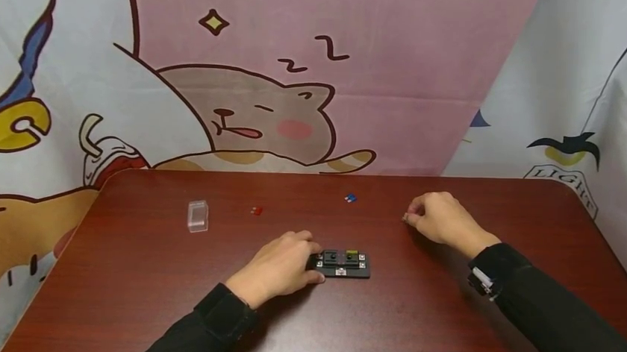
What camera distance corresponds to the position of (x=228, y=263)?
0.61 metres

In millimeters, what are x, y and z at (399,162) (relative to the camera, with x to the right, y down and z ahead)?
(183, -31, 727)

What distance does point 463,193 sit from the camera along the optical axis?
749 mm

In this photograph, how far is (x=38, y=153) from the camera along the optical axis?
55.6 cm

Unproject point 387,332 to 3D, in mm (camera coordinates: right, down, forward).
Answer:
(115, 266, 537)

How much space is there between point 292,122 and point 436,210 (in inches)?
11.87

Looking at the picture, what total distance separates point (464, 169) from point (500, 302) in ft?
1.12

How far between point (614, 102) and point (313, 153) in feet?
1.71

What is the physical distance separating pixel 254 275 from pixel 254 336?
138 millimetres

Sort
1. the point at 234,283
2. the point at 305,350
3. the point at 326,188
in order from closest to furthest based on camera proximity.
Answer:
the point at 234,283
the point at 305,350
the point at 326,188

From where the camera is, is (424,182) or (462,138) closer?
(462,138)

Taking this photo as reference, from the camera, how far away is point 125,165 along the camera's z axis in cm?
76.3

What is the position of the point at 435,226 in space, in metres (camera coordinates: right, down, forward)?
(0.197, 0.089, 0.555)

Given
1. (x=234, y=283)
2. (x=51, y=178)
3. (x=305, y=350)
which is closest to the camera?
(x=234, y=283)

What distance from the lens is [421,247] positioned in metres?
0.64

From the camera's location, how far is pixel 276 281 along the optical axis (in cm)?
47.6

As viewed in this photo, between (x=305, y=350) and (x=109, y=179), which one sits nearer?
(x=305, y=350)

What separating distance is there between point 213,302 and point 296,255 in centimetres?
13.2

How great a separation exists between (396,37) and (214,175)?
0.50 m

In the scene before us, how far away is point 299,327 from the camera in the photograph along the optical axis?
54.2 cm

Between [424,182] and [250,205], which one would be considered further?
[424,182]

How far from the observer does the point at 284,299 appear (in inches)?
22.53

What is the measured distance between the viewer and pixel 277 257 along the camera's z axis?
50.2cm
